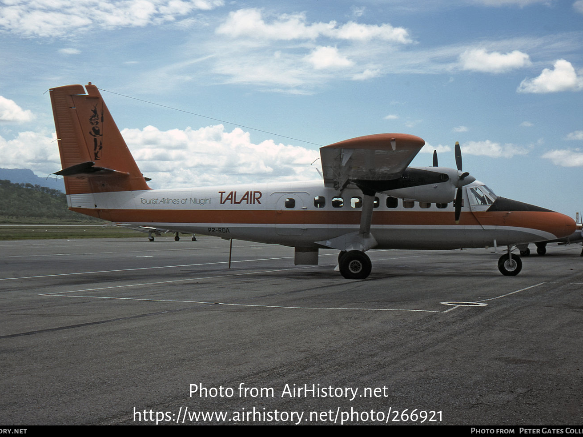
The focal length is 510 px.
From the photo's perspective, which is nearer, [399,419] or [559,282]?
[399,419]

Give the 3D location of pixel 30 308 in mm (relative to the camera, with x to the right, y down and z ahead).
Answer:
(-5360, 1848, 10418)

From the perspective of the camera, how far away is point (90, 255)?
28.3 m

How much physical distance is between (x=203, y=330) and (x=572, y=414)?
5340 mm

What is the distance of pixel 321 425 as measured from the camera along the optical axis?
431 cm

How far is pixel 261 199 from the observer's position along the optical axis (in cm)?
1809

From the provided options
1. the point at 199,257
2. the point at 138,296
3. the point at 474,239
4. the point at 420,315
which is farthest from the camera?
the point at 199,257

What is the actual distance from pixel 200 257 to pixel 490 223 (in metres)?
15.6

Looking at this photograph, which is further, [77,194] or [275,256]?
[275,256]

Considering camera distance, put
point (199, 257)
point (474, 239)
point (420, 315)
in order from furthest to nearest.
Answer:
point (199, 257)
point (474, 239)
point (420, 315)

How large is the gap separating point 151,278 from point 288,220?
16.5 ft

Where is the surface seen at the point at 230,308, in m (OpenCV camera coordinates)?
(-1.26, 1.85, 10.44)

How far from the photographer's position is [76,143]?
17.8m

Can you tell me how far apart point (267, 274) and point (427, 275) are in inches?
219

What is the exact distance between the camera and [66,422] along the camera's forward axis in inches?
168

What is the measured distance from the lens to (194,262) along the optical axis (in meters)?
24.0

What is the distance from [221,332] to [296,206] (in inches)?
406

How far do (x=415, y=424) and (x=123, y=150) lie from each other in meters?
16.1

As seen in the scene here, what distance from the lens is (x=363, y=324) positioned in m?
8.63

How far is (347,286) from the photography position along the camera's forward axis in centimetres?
1424

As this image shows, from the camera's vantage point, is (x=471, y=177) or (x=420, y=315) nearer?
(x=420, y=315)

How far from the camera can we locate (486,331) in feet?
26.2

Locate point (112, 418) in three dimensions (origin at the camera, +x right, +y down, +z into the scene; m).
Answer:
(-1.54, 1.72, 4.35)
